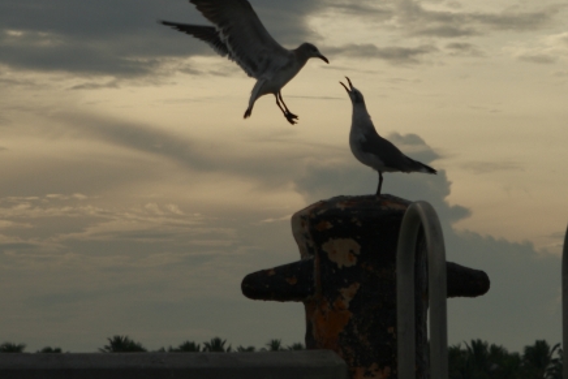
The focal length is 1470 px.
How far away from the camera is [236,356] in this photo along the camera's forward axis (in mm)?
5910

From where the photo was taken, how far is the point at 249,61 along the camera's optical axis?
40.9ft

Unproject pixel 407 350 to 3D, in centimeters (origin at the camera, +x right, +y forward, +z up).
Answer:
(48, 576, -63)

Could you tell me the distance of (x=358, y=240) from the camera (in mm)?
7814

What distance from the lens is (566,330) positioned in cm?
623

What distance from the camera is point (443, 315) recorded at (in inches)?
211

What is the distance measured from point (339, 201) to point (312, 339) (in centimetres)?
78

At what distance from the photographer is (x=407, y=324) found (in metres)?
5.80

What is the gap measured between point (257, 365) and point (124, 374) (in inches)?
20.4

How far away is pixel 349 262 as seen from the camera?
7.84 meters

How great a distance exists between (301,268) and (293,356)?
6.64 feet

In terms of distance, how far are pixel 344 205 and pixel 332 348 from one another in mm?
766

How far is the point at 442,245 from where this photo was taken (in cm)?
546

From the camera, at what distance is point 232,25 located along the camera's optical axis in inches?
492

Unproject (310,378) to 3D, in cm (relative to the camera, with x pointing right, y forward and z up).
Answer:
(11, 590, -75)

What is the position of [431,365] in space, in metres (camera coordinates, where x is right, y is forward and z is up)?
(0.54, 5.34, -0.64)
